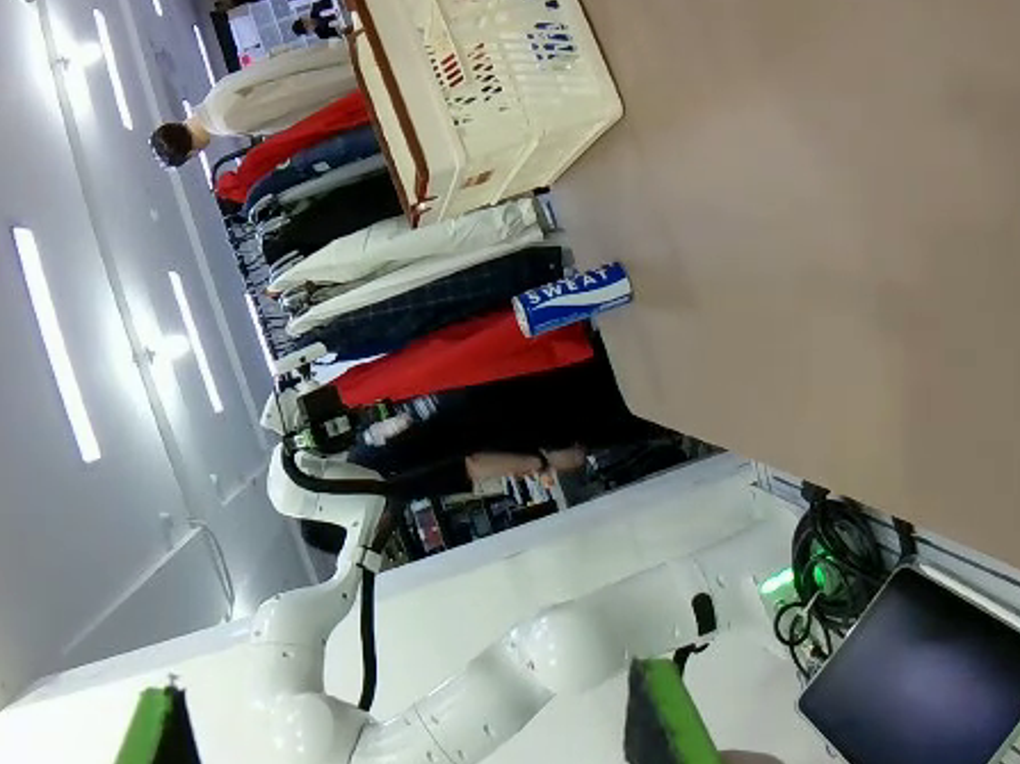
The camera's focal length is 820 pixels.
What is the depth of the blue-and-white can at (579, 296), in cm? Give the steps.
Actual span ≈ 13.9 cm
Edges: (516, 318), (629, 280)
Span in the image = √((629 - 516)² + (318 - 280)²) = 119 px
Distance = focal length · actual span / span in the image = 820 · 13.9 / 119 = 95.8 cm
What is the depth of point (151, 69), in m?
6.165
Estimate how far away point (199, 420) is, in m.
5.426
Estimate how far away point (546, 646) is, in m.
0.931
